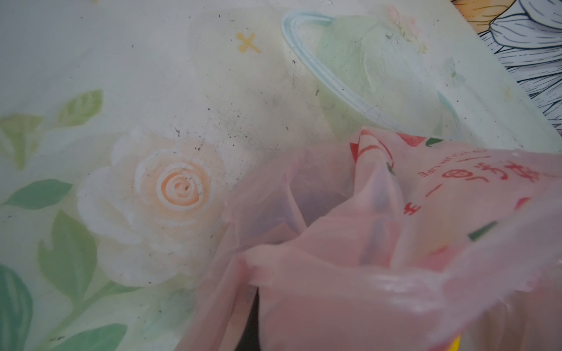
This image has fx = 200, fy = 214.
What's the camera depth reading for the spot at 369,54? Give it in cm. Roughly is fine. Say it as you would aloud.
Twenty-four centimetres

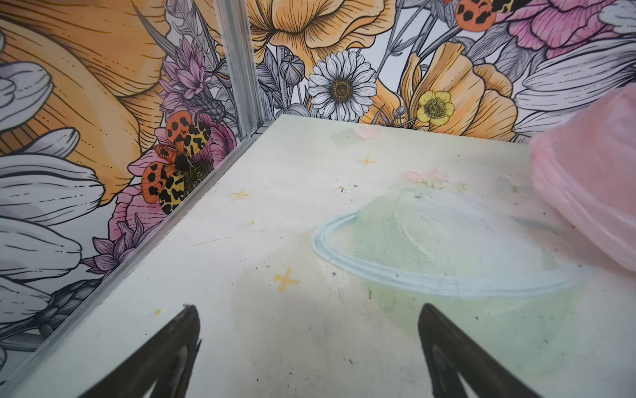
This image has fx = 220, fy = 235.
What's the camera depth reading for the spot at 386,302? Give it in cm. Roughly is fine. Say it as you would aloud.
Twenty centimetres

